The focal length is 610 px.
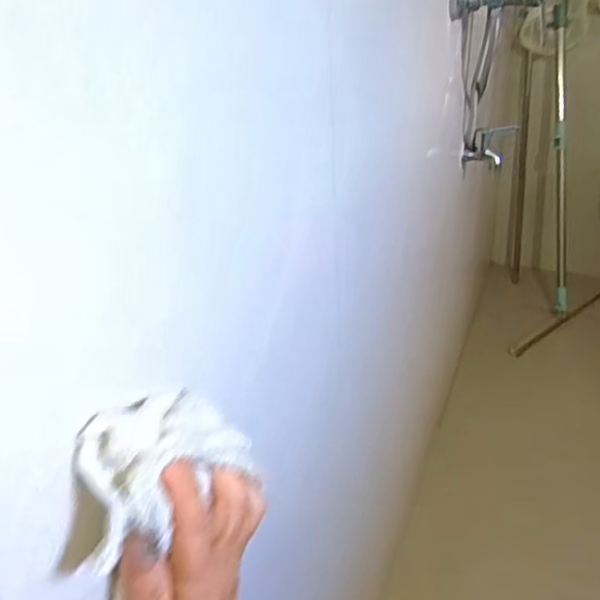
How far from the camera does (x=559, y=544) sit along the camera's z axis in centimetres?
149.1

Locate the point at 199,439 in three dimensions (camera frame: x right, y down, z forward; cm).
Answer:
(-4.8, 6.6, 28.6)

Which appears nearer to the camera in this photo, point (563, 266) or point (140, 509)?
point (140, 509)

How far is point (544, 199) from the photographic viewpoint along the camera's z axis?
1.774m

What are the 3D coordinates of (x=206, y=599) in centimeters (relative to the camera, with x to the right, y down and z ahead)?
(-4.5, 14.5, 29.4)

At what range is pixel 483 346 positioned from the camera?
5.586 feet

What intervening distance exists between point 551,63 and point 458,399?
3.092 ft

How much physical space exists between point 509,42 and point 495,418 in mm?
1033

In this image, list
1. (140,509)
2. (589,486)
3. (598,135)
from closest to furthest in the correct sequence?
(140,509)
(589,486)
(598,135)

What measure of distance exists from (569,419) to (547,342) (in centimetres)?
20.0

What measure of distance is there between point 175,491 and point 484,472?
1533 mm

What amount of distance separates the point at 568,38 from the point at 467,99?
75.8cm

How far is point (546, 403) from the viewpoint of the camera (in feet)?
5.122

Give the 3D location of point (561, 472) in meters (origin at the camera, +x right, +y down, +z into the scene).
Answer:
(0.653, 0.431, 1.515)

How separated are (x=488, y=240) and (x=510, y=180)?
20.6cm

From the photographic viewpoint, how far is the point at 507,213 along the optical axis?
71.97 inches

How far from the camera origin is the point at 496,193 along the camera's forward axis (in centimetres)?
182.6

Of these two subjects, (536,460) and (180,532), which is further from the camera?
(536,460)

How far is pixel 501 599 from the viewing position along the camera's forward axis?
5.147 feet

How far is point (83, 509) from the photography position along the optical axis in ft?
0.867

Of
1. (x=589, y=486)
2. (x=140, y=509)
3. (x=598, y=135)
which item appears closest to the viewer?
(x=140, y=509)

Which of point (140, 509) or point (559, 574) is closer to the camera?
point (140, 509)

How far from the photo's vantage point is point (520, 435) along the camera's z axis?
63.18 inches
